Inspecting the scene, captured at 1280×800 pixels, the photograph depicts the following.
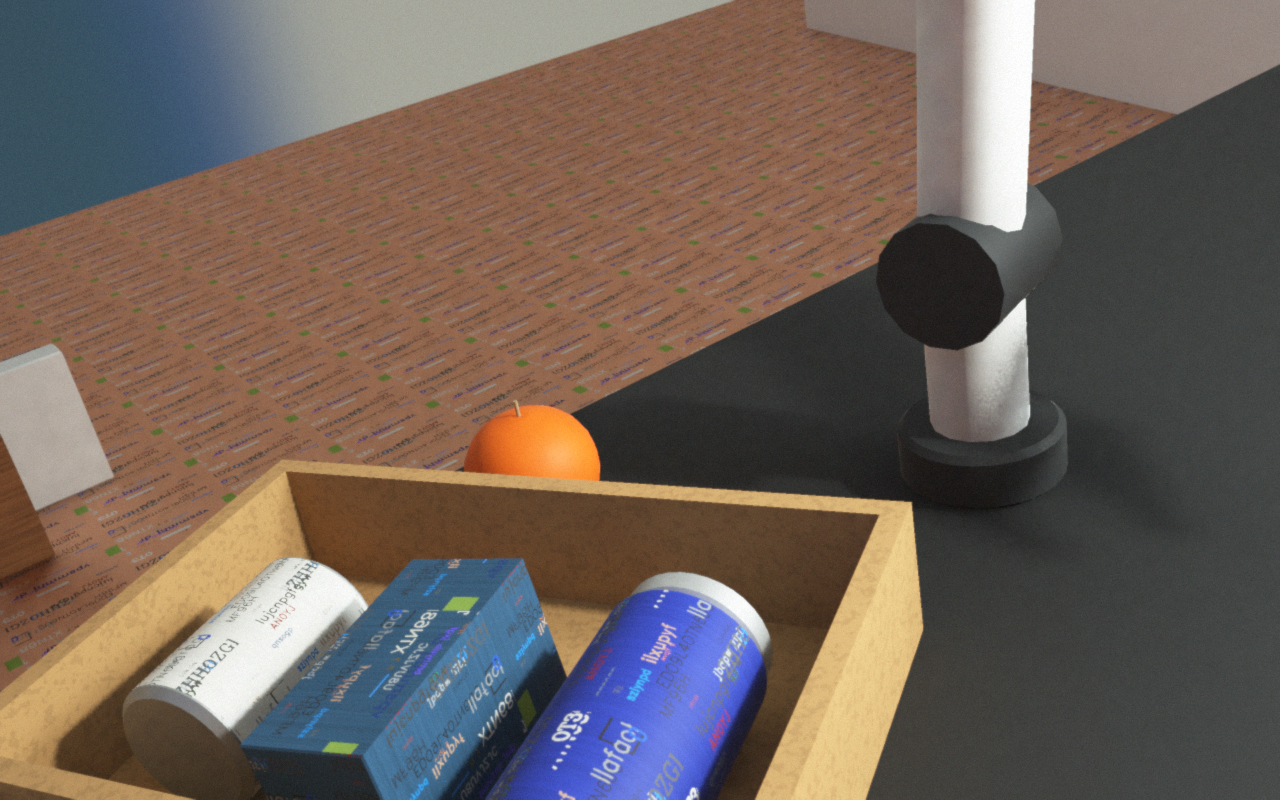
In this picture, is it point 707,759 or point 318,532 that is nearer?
point 707,759

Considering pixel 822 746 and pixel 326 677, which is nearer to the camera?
pixel 822 746

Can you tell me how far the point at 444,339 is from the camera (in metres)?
2.910

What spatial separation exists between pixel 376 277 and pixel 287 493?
2.733 m

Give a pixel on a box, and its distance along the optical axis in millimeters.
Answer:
(417, 691), 508 millimeters

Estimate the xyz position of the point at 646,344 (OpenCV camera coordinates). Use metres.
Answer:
(0.014, -0.119, 2.681)

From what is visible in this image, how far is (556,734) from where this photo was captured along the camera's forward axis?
18.94 inches

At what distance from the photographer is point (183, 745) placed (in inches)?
22.48

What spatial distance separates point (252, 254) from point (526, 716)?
346.5 centimetres

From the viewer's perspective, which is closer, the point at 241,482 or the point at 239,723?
the point at 239,723

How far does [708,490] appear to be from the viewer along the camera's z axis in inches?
24.98

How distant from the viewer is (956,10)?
60.0 centimetres

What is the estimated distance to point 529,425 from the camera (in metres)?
0.738

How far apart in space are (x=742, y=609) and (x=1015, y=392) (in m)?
0.239

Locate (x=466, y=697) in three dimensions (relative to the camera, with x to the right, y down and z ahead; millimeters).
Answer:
(-74, 127, 536)

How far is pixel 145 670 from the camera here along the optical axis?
2.124 ft

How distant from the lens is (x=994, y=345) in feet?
2.237

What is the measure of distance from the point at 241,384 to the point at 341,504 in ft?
7.466
